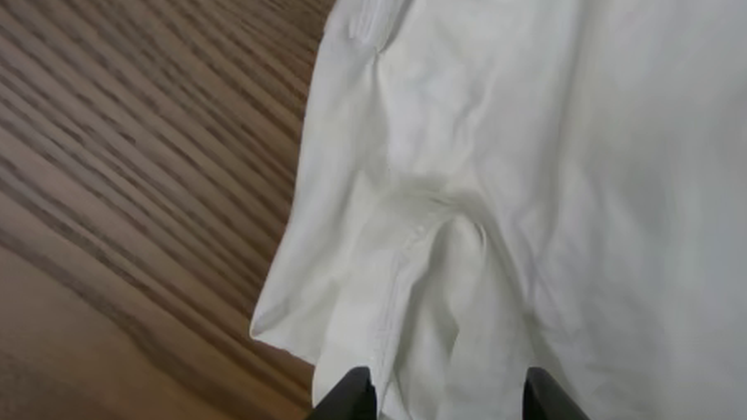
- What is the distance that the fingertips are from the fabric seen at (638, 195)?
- 11.9 cm
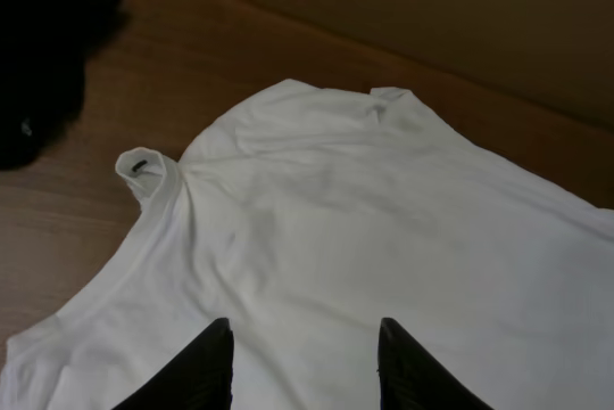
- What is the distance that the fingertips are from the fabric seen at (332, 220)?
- 22.6 cm
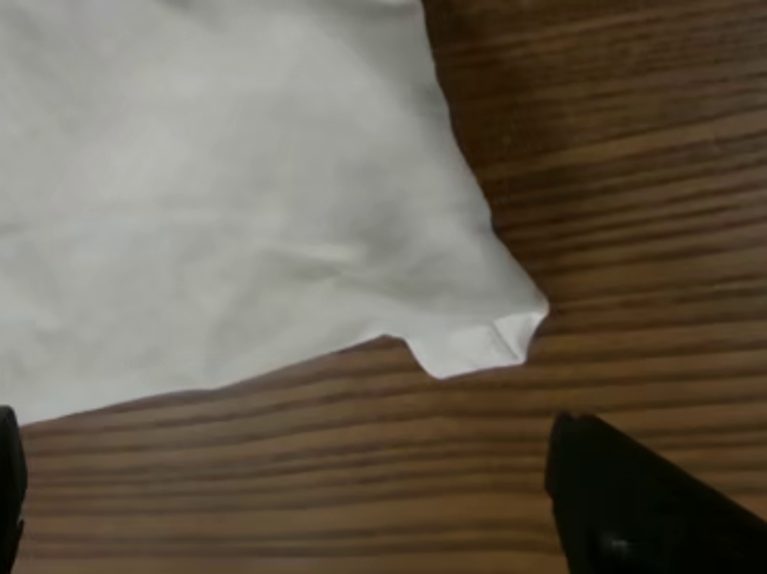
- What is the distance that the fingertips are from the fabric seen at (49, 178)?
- 10.9 cm
